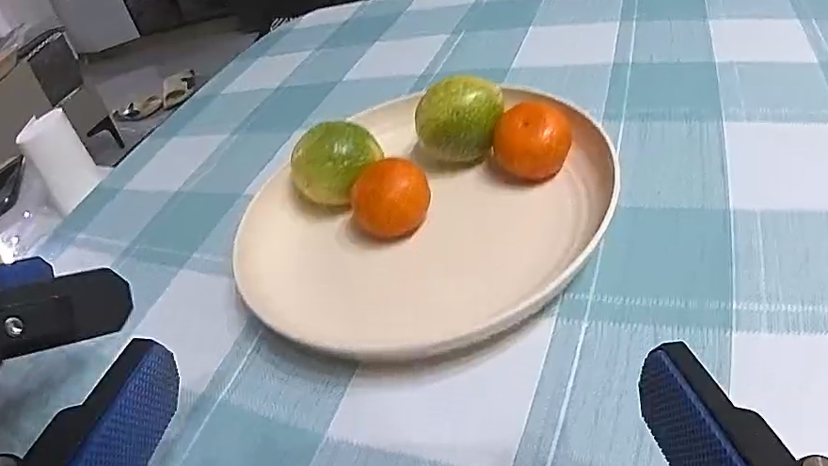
### Working rightmost-first in the camera view, which should be grasped before the other, the larger yellow-green citrus near (457, 115) or the paper towel roll near (44, 140)?
Options: the larger yellow-green citrus | the paper towel roll
the larger yellow-green citrus

### Seen from in front of a backlit sign showing this photo, does the small orange near (390, 196) appear to the left or right of the paper towel roll near (44, 140)?
Options: right | left
right

